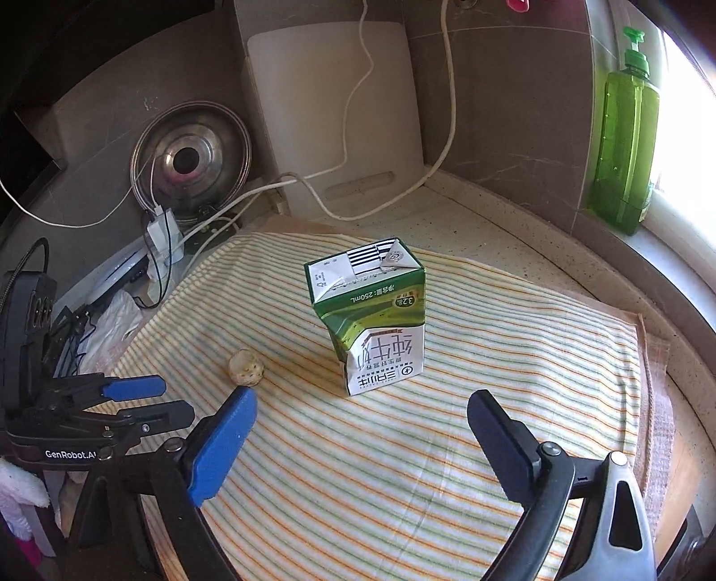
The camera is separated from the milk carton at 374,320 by 16.2 cm.
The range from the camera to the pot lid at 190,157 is 45.0 cm.
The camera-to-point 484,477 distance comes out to 14.5 cm.
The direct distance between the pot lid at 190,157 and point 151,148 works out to 11.4 cm.
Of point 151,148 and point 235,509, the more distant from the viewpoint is point 151,148.
